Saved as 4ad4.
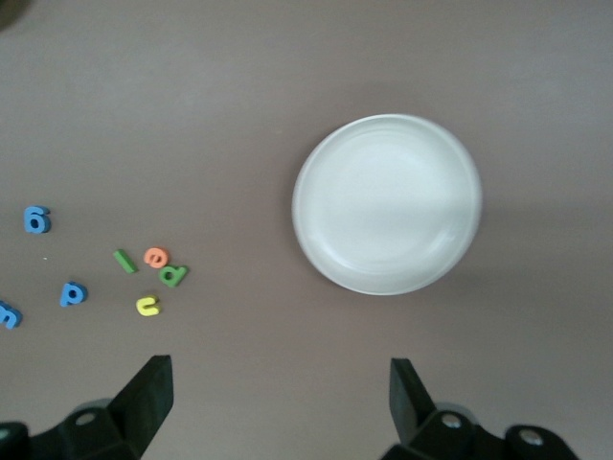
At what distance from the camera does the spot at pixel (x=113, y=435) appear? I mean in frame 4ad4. 10.2 cm.
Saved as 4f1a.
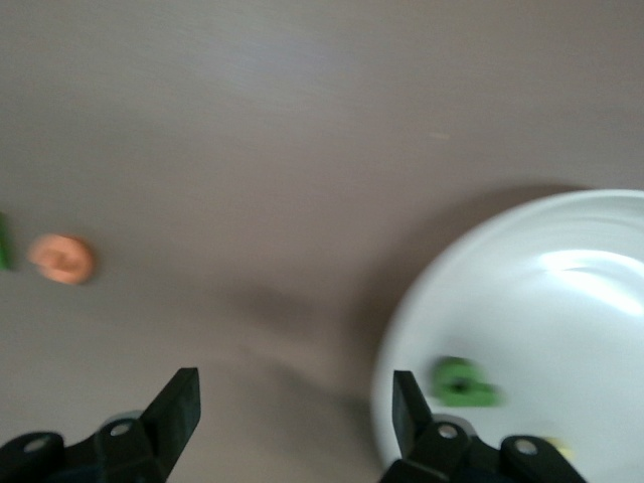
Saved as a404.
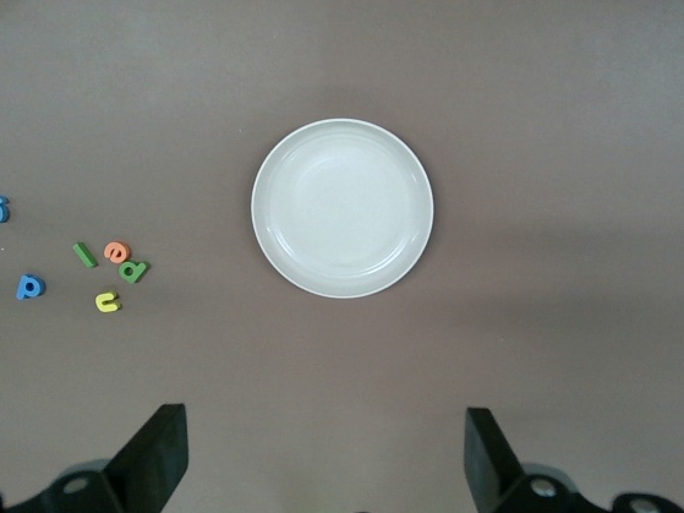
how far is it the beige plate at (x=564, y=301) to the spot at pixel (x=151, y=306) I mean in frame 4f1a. 21.9 cm.
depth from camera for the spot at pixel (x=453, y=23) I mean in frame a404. 48.3 cm.
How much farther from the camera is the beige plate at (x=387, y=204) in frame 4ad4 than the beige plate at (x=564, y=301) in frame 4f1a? 22.2 cm.
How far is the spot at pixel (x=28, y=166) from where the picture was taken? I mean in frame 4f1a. 20.6 cm.
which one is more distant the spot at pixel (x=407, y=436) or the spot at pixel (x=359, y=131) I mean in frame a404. The spot at pixel (x=407, y=436).
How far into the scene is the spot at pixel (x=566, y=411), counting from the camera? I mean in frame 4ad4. 48.3 cm.
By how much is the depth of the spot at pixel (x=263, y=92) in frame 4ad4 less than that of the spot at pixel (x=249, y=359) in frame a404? 20.3 cm.
